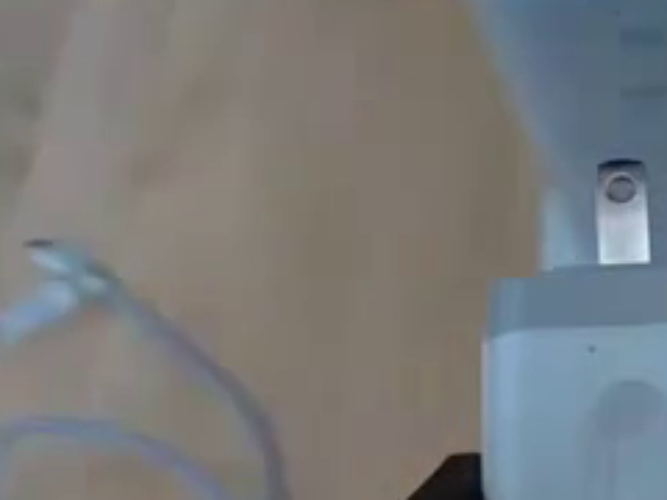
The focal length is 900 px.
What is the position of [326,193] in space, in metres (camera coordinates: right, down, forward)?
(-0.001, -0.017, 0.293)

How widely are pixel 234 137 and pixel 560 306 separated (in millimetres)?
236

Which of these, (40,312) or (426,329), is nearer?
(426,329)

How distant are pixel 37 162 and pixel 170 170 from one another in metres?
0.055

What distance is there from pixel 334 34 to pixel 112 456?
0.505ft

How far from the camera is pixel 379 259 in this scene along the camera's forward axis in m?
0.275

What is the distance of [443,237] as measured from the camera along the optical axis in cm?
27.0

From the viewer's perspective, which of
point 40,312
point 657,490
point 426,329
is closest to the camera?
point 657,490

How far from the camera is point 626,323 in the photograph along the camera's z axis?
0.088 metres

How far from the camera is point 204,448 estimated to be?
272 millimetres

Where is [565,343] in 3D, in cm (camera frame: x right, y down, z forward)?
(2.4, 0.9, 8.9)

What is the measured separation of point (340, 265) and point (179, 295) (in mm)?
54

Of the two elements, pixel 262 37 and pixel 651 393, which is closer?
pixel 651 393

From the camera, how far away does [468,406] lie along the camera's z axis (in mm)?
244

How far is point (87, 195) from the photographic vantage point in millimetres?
331

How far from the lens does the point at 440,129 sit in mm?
286

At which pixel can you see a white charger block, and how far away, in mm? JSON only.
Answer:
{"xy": [635, 459], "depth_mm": 83}

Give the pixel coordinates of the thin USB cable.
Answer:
[115, 434]

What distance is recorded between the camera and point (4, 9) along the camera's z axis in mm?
389
